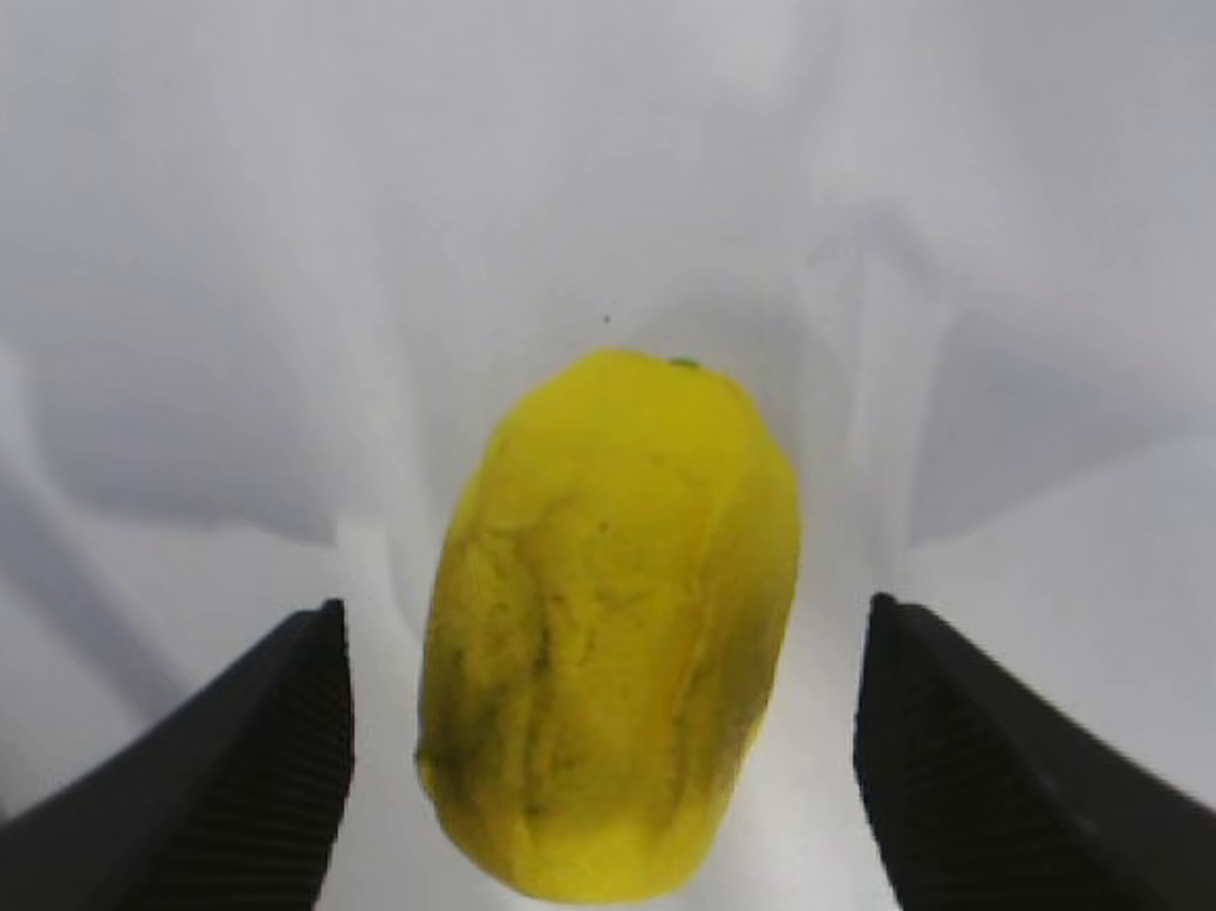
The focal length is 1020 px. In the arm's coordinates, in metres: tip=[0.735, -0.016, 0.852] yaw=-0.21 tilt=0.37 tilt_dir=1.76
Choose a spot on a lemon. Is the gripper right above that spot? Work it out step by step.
Lemon: pixel (605, 628)
Going straight down, the gripper lands at: (599, 677)
Gap right in the picture: about 0.002 m
Gap up in the picture: about 0.009 m
Picture right, in the arm's axes = (cos(yaw), sin(yaw)) = (cos(-0.21), sin(-0.21)) = (0.978, -0.208)
Picture up, in the arm's axes = (-sin(yaw), cos(yaw)) = (0.208, 0.978)
Move = gap right * picture right + gap up * picture up = 0.002 * (0.978, -0.208) + 0.009 * (0.208, 0.978) = (0.004, 0.008) m
New position = tip + move = (0.735, -0.016) + (0.004, 0.008) = (0.739, -0.008) m
Length of the move = sqrt(0.004^2 + 0.008^2) = 0.009 m
Lined up (within 0.02 m)? 0.009 < 0.02, so yes
